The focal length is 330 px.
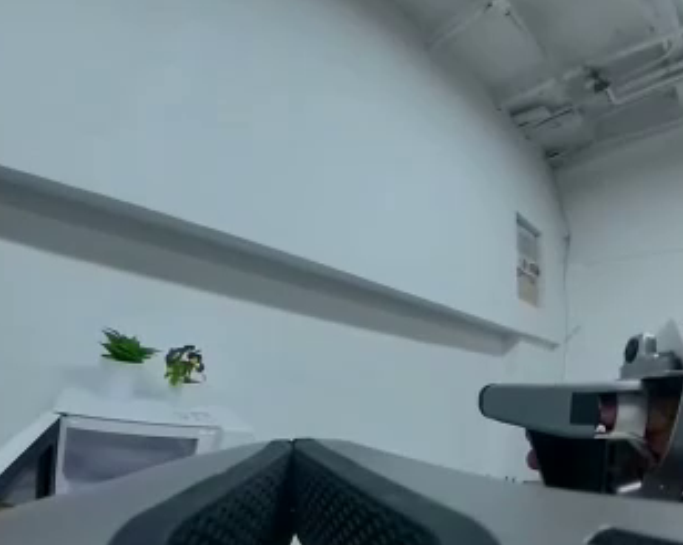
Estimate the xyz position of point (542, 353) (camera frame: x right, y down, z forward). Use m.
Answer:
(1.629, 0.635, 2.521)

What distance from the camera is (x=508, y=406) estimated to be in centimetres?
19.9

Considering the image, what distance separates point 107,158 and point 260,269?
0.596 m

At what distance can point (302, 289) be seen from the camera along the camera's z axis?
4.012 feet

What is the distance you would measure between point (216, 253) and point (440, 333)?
1.193 m

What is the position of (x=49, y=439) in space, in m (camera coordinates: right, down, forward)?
(-0.492, 0.292, 0.406)

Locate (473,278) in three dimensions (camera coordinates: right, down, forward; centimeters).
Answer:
(67.1, 2.6, 168.0)

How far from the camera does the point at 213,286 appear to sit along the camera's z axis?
1.016m

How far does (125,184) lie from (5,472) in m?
0.709

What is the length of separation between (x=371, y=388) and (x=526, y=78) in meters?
2.327

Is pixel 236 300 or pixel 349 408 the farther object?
pixel 349 408

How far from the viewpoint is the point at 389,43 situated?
1.541 metres

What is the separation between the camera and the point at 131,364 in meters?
0.679

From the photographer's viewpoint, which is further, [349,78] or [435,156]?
[435,156]

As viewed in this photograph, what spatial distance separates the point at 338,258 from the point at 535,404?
968 millimetres

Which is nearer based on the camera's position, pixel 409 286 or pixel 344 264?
pixel 344 264

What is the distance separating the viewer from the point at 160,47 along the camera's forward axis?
825mm

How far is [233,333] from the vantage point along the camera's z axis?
1039 mm

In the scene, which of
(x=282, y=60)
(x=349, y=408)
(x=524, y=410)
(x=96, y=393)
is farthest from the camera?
(x=349, y=408)

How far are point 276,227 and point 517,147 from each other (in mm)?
2212

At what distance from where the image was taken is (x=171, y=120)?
832 millimetres

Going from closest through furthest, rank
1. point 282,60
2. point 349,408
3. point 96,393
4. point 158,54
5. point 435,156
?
point 96,393, point 158,54, point 282,60, point 349,408, point 435,156

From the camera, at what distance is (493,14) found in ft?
5.423
